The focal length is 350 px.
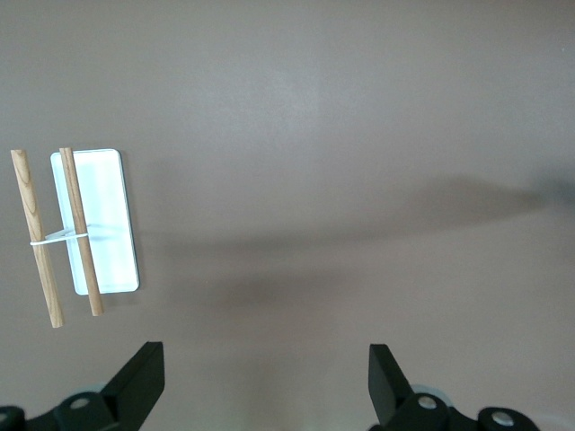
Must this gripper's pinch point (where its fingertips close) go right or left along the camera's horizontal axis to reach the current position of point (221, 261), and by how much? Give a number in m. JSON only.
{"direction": "left", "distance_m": 0.107}

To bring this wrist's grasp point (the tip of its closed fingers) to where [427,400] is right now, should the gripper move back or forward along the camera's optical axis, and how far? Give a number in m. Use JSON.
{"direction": "back", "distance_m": 0.060}

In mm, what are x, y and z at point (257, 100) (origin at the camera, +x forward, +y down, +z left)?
(549, -188, 52)

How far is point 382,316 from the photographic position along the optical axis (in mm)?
627

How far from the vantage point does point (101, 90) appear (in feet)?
1.755

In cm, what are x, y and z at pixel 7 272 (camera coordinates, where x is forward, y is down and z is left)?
(57.8, 8.9, 47.3)

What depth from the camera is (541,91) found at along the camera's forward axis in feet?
1.862

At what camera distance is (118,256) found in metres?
0.574

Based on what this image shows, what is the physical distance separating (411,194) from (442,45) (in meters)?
0.240

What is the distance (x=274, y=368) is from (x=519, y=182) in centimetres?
54.3

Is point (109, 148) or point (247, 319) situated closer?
point (109, 148)

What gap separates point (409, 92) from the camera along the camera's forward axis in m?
0.558

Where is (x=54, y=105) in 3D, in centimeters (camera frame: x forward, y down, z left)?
(53.5, -17.7, 36.6)

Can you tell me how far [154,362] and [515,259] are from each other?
66.3 cm

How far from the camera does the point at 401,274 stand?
24.18 inches

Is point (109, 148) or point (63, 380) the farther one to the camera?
point (63, 380)

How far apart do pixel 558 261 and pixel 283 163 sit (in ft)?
1.727

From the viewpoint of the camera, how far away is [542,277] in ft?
2.061

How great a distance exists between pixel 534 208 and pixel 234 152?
1.728 feet

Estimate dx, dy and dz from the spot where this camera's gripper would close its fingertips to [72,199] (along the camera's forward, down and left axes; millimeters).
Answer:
(299, -89, 282)

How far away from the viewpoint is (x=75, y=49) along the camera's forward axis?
1.714ft

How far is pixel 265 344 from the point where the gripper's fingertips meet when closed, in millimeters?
490

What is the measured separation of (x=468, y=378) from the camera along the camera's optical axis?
659 mm

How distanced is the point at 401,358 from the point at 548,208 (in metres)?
0.374

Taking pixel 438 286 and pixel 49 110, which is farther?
pixel 438 286
